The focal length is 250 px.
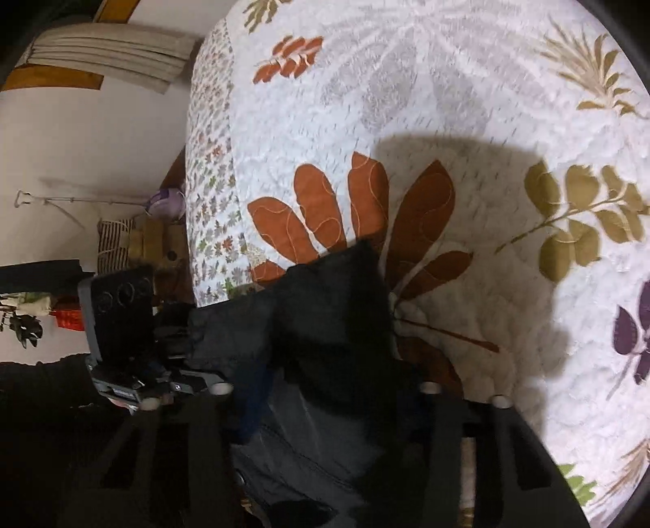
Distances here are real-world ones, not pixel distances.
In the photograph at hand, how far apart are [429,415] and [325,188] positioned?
0.409 ft

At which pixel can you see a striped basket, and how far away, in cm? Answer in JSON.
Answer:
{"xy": [113, 243], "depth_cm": 115.0}

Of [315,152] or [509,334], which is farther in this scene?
[315,152]

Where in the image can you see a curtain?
[109,53]

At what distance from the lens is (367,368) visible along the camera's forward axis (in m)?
0.118

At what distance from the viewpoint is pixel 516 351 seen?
0.272ft

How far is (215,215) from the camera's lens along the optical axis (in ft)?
0.695

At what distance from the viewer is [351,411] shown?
112 mm

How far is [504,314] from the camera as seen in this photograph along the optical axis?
0.087 meters

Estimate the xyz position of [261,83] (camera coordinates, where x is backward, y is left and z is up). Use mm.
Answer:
(-172, 57, 177)

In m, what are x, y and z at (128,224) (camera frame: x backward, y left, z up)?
(-1.261, 1.287, 0.347)

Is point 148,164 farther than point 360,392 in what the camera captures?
Yes

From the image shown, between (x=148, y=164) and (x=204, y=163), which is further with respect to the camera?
(x=148, y=164)

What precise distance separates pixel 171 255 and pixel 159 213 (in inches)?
13.54

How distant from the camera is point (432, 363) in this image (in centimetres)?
11.0

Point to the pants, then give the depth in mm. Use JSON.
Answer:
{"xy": [325, 317], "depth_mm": 130}

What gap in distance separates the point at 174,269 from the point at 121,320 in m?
1.506

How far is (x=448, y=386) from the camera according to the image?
104mm

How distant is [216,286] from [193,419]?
16.7 centimetres

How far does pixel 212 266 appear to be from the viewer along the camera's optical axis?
0.714 ft
